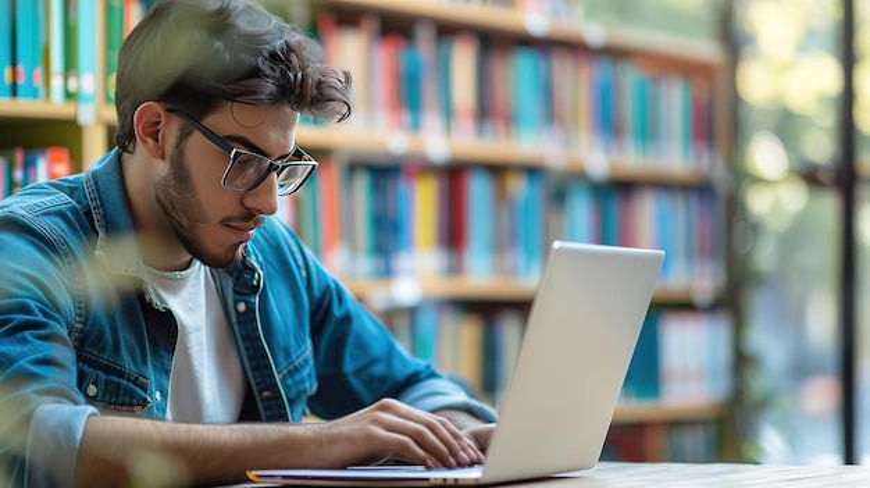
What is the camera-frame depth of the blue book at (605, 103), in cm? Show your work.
Edges: (604, 56), (604, 150)
Actual span across the view: about 27.9 cm
Span in the image = 150 - 56 = 94 px
Focal length: about 1220 px
Depth = focal length * actual span / span in the image = 1220 * 27.9 / 94 = 362.1 cm
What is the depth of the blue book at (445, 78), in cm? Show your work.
Edges: (445, 36), (445, 130)
Actual span across the view: about 24.6 cm
Span in the image = 130 - 36 = 94 px
Depth = focal length * actual span / span in the image = 1220 * 24.6 / 94 = 319.3 cm
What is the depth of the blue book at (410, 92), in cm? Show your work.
Edges: (411, 42), (411, 130)
Actual span across the view: about 22.2 cm
Span in the image = 130 - 42 = 88 px
Depth = focal length * actual span / span in the image = 1220 * 22.2 / 88 = 307.8 cm
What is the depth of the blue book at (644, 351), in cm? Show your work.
Edges: (650, 310), (650, 400)
Actual span across the view: about 27.1 cm
Span in the image = 400 - 310 = 90 px
Depth = focal length * actual span / span in the image = 1220 * 27.1 / 90 = 367.4 cm
